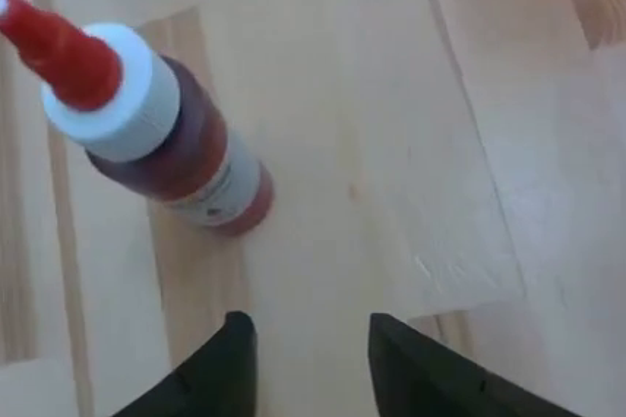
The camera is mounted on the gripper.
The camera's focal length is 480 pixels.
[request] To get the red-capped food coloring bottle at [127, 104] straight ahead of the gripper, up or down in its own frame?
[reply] up
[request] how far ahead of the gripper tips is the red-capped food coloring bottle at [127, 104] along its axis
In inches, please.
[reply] 0.3
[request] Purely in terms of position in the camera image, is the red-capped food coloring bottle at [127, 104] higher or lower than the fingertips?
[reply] higher
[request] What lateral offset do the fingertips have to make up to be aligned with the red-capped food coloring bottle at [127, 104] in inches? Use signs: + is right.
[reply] -1.6
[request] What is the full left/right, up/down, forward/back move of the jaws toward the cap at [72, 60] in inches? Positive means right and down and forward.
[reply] (-1.8, -2.3, -0.1)
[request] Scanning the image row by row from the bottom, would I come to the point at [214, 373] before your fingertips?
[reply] yes
